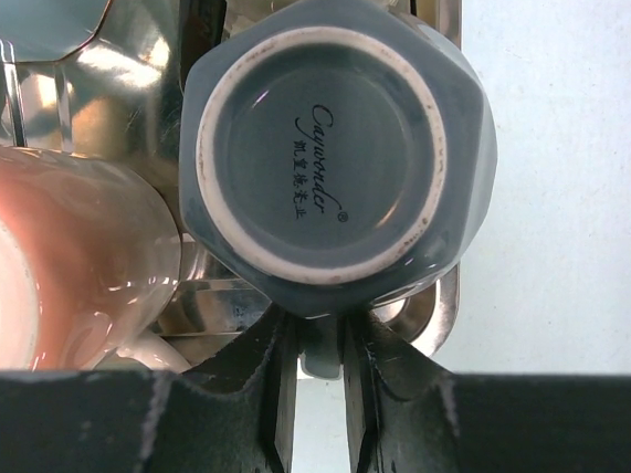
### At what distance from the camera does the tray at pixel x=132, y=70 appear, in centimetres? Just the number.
19.3

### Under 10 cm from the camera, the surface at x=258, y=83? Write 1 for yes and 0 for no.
1

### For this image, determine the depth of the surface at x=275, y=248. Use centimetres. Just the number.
8.0

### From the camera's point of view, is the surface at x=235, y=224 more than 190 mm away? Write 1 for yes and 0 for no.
0

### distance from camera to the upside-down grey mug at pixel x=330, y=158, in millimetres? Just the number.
79

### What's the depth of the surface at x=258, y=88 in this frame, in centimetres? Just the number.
8.0

